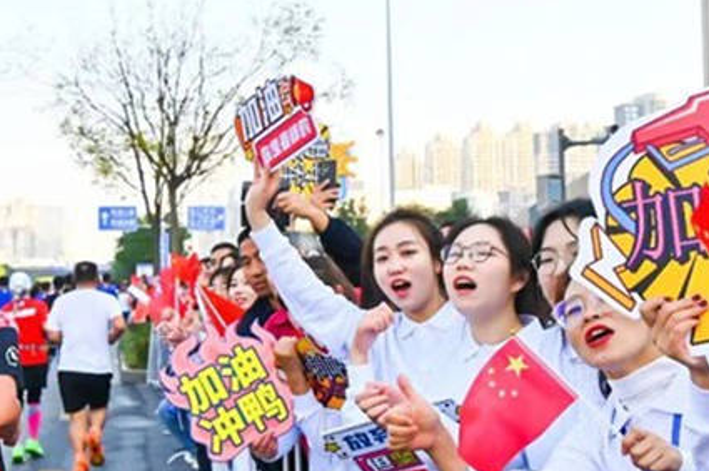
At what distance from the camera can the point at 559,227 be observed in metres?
3.94

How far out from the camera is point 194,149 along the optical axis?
20322mm

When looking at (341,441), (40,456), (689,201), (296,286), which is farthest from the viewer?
(40,456)

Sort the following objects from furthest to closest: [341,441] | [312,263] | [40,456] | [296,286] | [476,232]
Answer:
[40,456] > [312,263] > [296,286] > [476,232] > [341,441]

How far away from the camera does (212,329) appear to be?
16.1 feet

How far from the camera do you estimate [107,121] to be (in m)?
20.6

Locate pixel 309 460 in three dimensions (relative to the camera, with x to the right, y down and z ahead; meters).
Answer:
(-0.16, 0.81, 4.19)

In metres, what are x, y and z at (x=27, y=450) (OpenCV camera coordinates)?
(-2.92, 1.91, 10.48)

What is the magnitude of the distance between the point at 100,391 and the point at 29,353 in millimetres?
1609

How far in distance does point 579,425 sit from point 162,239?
1915 centimetres

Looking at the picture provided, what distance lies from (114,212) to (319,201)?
1754cm

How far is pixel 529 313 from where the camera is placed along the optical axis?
3751mm

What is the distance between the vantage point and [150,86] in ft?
66.2

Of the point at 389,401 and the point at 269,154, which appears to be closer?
the point at 389,401

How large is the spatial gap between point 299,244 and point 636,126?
5.10 metres

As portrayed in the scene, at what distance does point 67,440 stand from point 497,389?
9618 millimetres

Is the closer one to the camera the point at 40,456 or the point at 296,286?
the point at 296,286

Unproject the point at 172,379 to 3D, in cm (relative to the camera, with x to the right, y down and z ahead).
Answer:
(-69, 55, 442)

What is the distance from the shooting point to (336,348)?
424 centimetres

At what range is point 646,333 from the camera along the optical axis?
9.06 ft

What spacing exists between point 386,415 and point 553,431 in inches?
24.8

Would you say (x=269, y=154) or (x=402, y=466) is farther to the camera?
(x=269, y=154)

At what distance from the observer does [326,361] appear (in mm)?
3991
